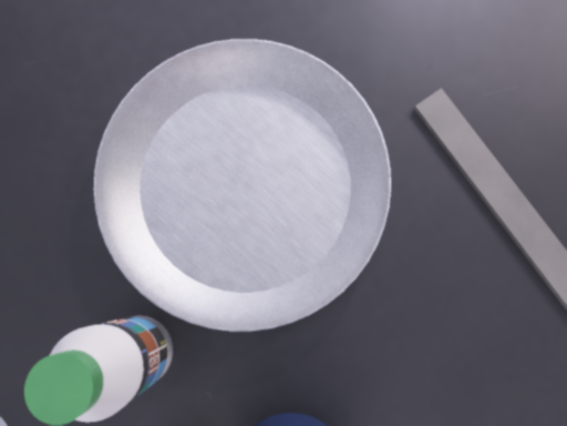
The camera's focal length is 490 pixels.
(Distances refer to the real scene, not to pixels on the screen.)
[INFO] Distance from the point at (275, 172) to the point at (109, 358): 16.6 cm
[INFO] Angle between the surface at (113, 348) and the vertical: 24°
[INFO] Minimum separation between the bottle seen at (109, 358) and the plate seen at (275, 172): 1.3 cm
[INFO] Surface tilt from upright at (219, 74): 51°
